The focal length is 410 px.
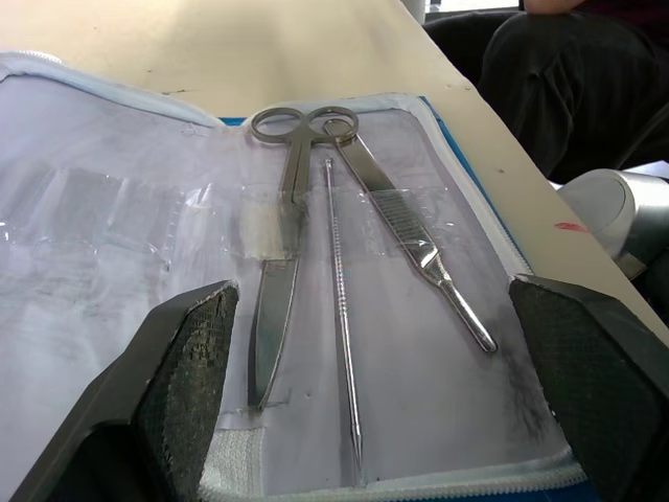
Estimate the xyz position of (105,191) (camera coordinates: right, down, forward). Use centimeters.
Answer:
(-7.3, -1.9, 12.9)

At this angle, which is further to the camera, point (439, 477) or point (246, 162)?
point (246, 162)

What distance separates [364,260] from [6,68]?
15.6 centimetres

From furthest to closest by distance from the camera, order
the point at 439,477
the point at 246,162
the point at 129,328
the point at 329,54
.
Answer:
the point at 329,54 > the point at 246,162 > the point at 129,328 > the point at 439,477

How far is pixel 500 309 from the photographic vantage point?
0.349 feet

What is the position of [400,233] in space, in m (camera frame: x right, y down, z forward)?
(0.020, -0.005, 0.128)

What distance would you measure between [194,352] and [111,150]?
0.109m

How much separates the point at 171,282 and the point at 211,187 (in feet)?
0.146

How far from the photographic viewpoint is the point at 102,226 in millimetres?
120

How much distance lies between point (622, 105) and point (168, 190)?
779 millimetres

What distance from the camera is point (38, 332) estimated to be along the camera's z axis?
0.306ft

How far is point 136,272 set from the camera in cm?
11.1

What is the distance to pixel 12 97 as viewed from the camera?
0.150 metres

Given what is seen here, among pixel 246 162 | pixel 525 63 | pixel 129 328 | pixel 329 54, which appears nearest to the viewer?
pixel 129 328

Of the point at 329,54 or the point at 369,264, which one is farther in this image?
the point at 329,54

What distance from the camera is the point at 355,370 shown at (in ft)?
0.312

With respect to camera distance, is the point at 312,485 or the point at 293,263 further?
the point at 293,263

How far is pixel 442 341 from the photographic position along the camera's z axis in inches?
3.95

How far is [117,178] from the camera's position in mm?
136

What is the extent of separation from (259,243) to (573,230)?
4.04 inches

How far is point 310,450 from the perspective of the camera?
0.272ft

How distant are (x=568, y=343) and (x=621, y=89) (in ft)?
2.496

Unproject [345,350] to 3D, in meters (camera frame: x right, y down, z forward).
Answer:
(0.002, 0.024, 0.099)
